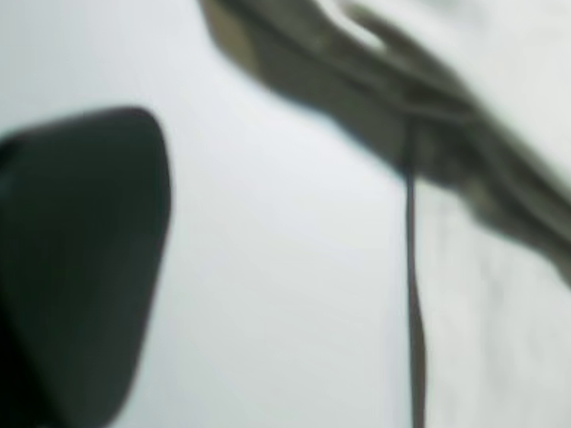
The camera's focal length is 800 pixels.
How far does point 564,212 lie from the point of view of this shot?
25.1 centimeters
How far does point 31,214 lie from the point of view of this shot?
7.8 centimeters
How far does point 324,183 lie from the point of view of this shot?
24.3 centimeters
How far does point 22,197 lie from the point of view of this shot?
7.7 centimeters
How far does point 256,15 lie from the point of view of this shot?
24.8 centimeters
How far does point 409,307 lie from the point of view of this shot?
24.2 centimeters
